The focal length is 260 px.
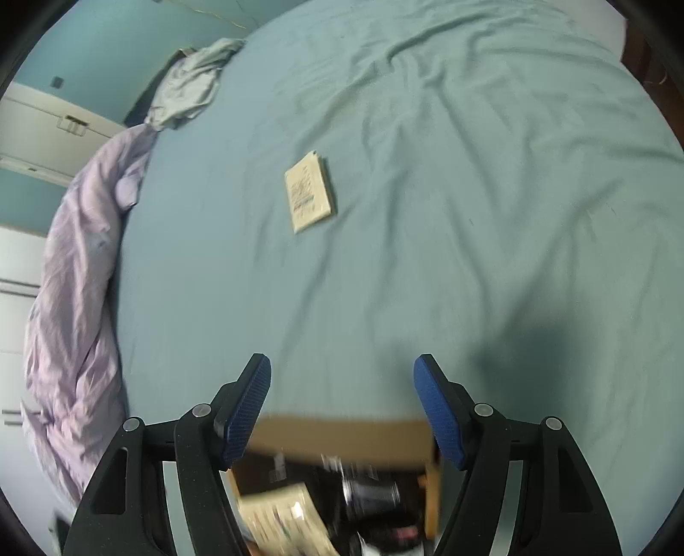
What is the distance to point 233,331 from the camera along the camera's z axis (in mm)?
310

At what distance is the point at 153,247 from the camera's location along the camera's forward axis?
436 mm

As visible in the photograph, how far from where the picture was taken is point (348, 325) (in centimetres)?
25.0

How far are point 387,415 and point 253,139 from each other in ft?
1.33

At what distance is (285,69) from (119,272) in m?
0.62

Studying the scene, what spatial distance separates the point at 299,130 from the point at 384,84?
0.13 meters

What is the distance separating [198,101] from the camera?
0.41 m

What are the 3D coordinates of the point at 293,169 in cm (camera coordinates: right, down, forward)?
(-5.9, -14.8, 29.3)

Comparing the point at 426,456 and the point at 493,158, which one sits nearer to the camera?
the point at 426,456

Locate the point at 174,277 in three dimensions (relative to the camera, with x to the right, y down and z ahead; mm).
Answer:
(-286, -22, 384)

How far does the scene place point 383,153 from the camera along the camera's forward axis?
0.25m

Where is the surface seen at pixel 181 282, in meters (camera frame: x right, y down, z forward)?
(-0.260, -0.013, 0.371)

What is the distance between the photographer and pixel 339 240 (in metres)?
0.26

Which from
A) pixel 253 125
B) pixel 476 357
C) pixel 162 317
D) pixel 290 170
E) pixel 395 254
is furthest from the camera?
pixel 162 317

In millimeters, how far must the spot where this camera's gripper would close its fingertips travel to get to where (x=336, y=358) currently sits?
126

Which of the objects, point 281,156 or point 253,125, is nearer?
point 281,156

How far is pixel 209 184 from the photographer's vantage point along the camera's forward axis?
0.37m

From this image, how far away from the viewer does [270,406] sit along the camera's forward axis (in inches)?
10.91

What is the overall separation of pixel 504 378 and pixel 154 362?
54.7 centimetres

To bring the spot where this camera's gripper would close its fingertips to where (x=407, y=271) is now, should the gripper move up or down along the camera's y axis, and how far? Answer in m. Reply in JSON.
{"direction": "up", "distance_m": 0.054}

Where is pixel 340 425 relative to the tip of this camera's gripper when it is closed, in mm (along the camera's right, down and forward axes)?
(-3, 86, 88)

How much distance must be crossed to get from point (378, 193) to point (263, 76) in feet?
1.28

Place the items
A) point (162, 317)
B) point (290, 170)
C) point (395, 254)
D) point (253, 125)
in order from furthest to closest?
point (162, 317), point (253, 125), point (290, 170), point (395, 254)

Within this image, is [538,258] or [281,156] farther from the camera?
[281,156]

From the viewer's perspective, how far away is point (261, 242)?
0.30 metres

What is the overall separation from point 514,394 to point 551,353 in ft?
0.16

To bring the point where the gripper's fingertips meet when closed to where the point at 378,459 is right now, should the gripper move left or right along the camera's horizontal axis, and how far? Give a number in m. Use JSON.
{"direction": "right", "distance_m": 0.024}
